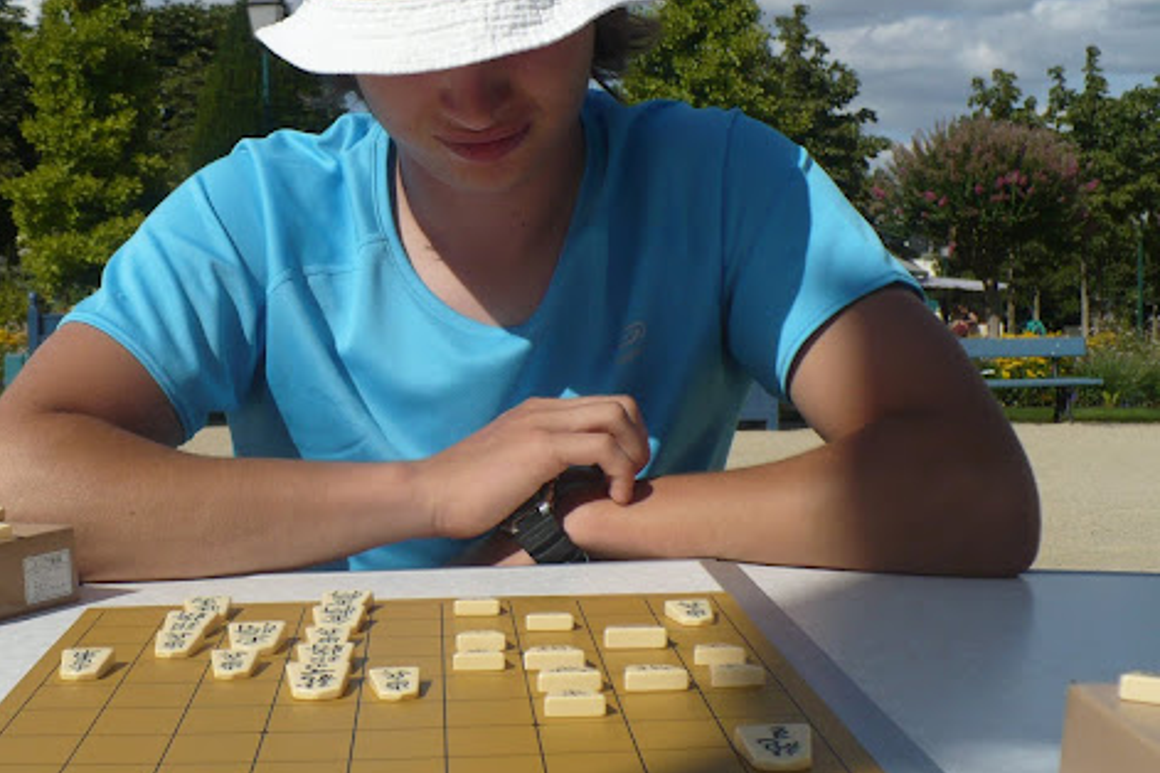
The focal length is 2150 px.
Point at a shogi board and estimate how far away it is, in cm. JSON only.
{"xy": [385, 749], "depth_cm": 83.5}
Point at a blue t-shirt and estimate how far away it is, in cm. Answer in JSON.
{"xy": [429, 375], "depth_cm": 128.9}
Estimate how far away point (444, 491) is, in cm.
111.2
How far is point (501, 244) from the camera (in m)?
1.307
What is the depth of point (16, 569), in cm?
104.1
